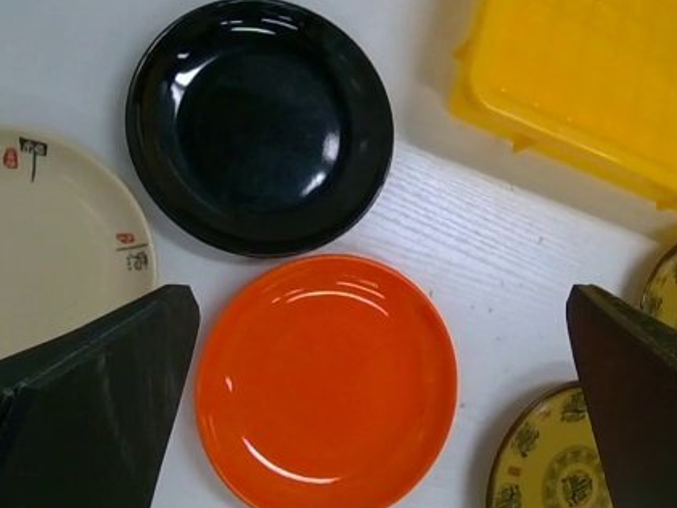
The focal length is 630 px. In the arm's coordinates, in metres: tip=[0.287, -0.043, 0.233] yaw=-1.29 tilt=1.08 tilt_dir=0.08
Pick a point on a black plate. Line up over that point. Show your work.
Black plate: at (261, 135)
Spot straight below the gripper: (259, 314)
Error right in the picture ≈ -0.002 m
Error up in the picture ≈ 0.102 m
Picture right, in the arm's axes = (cos(yaw), sin(yaw)) = (cos(-1.29), sin(-1.29)) = (0.277, -0.961)
Picture up, in the arm's axes = (-sin(yaw), cos(yaw)) = (0.961, 0.277)
Move = error right × picture right + error up × picture up = -0.002 × (0.277, -0.961) + 0.102 × (0.961, 0.277) = (0.097, 0.030) m
New position = tip + move = (0.287, -0.043) + (0.097, 0.030) = (0.384, -0.013) m
Length of the move = √(0.097² + 0.030²) = 0.102 m
Lined up before the move (within 0.02 m)? 0.102 ≥ 0.02, so no
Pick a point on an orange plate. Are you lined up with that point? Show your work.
Orange plate: at (325, 393)
Spot straight below the gripper: (259, 314)
Error right in the picture ≈ 0.040 m
Error up in the picture ≈ -0.045 m
Picture right, in the arm's axes = (cos(yaw), sin(yaw)) = (cos(-1.29), sin(-1.29)) = (0.277, -0.961)
Picture up, in the arm's axes = (-sin(yaw), cos(yaw)) = (0.961, 0.277)
Move = error right × picture right + error up × picture up = 0.040 × (0.277, -0.961) + (-0.045) × (0.961, 0.277) = (-0.032, -0.051) m
New position = tip + move = (0.287, -0.043) + (-0.032, -0.051) = (0.255, -0.094) m
Length of the move = √((-0.032)² + (-0.051)²) = 0.060 m
Lined up (within 0.02 m)? 0.060 ≥ 0.02, so no
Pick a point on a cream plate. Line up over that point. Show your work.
Cream plate: at (18, 240)
Spot straight below the gripper: (259, 314)
Error right in the picture ≈ -0.121 m
Error up in the picture ≈ 0.037 m
Picture right, in the arm's axes = (cos(yaw), sin(yaw)) = (cos(-1.29), sin(-1.29)) = (0.277, -0.961)
Picture up, in the arm's axes = (-sin(yaw), cos(yaw)) = (0.961, 0.277)
Move = error right × picture right + error up × picture up = -0.121 × (0.277, -0.961) + 0.037 × (0.961, 0.277) = (0.002, 0.127) m
New position = tip + move = (0.287, -0.043) + (0.002, 0.127) = (0.289, 0.084) m
Length of the move = √(0.002² + 0.127²) = 0.127 m
Lined up before the move (within 0.02 m)? 0.127 ≥ 0.02, so no
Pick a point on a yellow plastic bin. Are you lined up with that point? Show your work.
Yellow plastic bin: at (676, 39)
Spot straight below the gripper: (259, 314)
Error right in the picture ≈ 0.314 m
Error up in the picture ≈ 0.214 m
Picture right, in the arm's axes = (cos(yaw), sin(yaw)) = (cos(-1.29), sin(-1.29)) = (0.277, -0.961)
Picture up, in the arm's axes = (-sin(yaw), cos(yaw)) = (0.961, 0.277)
Move = error right × picture right + error up × picture up = 0.314 × (0.277, -0.961) + 0.214 × (0.961, 0.277) = (0.293, -0.242) m
New position = tip + move = (0.287, -0.043) + (0.293, -0.242) = (0.580, -0.285) m
Length of the move = √(0.293² + (-0.242)²) = 0.380 m
Lined up (within 0.02 m)? 0.380 ≥ 0.02, so no
